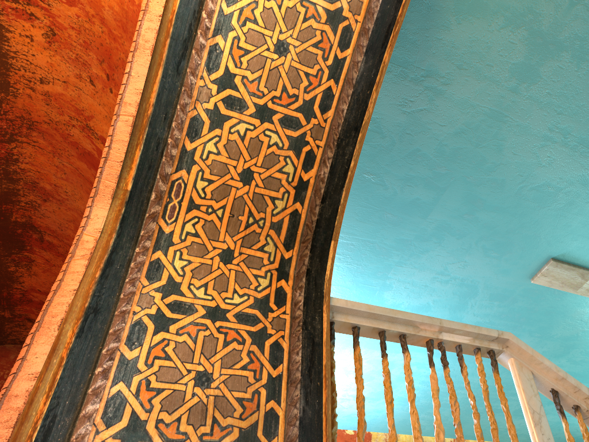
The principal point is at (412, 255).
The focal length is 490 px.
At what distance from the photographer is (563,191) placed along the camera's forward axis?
4.25 meters

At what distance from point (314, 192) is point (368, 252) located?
1.71 metres

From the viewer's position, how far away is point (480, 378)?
9.89ft

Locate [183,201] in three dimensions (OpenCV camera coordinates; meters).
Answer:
(-1.17, -0.28, 2.50)

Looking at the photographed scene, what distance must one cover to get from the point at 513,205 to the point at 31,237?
466cm

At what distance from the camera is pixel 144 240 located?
238 centimetres

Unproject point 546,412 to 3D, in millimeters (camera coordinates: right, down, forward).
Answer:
(2094, 2409, 7531)

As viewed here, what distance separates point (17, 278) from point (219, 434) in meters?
4.67

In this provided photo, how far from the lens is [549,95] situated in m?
3.54

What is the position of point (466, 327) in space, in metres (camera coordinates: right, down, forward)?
(0.35, 0.45, 3.09)

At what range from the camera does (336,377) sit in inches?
234

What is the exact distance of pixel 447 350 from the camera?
312cm

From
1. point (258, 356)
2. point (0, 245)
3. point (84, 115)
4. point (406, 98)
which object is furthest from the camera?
point (0, 245)

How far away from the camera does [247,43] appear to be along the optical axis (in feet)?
8.27

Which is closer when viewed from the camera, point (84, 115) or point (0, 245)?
point (84, 115)

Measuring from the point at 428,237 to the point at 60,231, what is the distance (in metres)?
3.55

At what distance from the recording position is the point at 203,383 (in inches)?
81.5

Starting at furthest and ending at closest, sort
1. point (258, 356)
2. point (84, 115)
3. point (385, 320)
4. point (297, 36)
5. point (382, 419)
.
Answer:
point (382, 419)
point (84, 115)
point (385, 320)
point (297, 36)
point (258, 356)

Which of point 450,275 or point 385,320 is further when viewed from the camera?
point 450,275

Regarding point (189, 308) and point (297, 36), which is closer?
point (189, 308)

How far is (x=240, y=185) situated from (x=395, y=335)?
1227mm

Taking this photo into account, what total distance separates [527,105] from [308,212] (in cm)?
183

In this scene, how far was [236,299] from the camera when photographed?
243 centimetres
